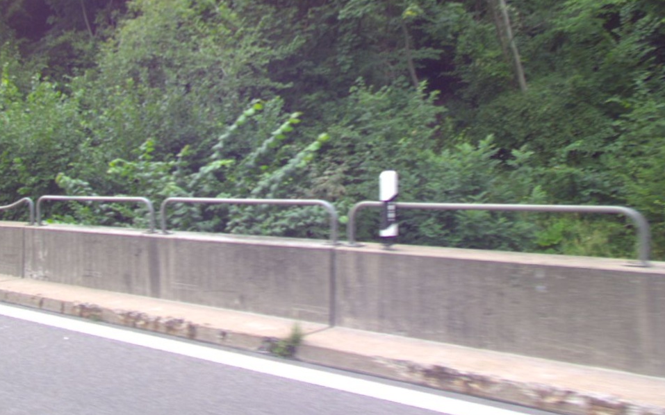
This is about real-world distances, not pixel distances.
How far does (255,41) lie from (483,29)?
7.73m

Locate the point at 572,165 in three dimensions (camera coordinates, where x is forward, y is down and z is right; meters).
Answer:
(19.40, -1.10, 6.13)

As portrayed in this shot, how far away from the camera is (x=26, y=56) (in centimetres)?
2335

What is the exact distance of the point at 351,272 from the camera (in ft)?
20.5

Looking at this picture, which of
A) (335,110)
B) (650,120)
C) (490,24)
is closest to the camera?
(335,110)

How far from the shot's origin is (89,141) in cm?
1524

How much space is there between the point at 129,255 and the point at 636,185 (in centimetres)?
1176

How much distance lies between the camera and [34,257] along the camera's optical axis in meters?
8.80

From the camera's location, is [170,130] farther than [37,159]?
No

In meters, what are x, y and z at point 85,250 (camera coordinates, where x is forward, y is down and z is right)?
(8.24, 0.53, -3.04)

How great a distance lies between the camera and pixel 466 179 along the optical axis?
13301 millimetres

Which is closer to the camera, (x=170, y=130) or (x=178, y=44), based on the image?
(x=170, y=130)

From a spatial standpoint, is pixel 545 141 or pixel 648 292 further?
pixel 545 141

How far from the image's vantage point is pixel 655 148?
16847 millimetres

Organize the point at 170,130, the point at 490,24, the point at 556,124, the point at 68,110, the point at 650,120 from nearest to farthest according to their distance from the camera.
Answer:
the point at 170,130
the point at 68,110
the point at 650,120
the point at 556,124
the point at 490,24

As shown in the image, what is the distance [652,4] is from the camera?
21.6 meters

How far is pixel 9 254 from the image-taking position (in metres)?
9.17

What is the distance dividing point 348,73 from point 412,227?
6269 millimetres

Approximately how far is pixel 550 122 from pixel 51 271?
1440cm

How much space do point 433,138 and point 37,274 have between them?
28.3 ft

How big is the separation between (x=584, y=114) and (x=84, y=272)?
1493 centimetres

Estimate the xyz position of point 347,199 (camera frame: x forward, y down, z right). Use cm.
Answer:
(1322, -15, 24)

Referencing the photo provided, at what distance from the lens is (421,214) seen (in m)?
13.6
